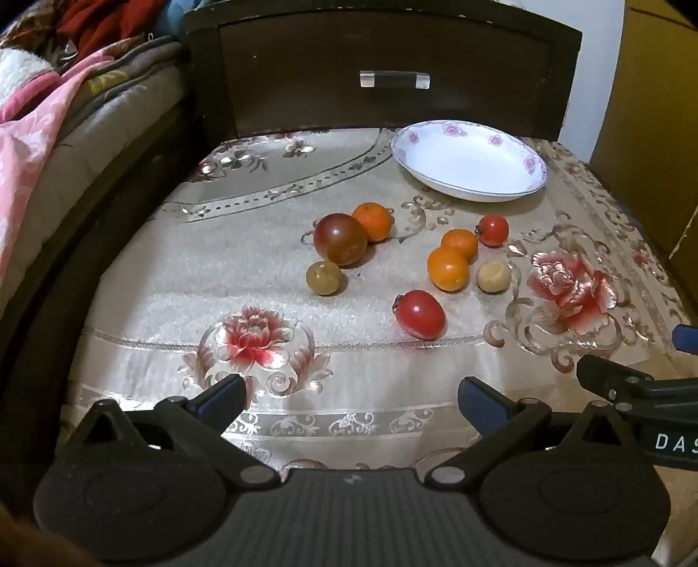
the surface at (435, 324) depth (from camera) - 20.7 cm
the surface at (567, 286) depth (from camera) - 23.6 cm
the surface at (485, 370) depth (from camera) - 19.9 cm
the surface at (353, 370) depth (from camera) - 20.4 cm
